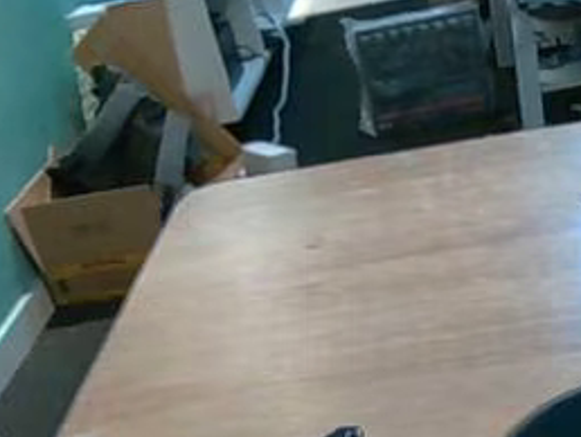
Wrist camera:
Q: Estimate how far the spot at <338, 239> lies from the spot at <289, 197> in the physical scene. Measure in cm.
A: 8.1 cm
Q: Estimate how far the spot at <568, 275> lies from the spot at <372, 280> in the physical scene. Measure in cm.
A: 10.1 cm
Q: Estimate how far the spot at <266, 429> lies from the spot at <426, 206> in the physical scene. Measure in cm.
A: 19.5 cm
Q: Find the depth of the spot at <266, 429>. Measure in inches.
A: 15.1 in
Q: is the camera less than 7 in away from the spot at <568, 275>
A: nope
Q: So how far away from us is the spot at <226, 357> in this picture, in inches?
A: 17.4 in
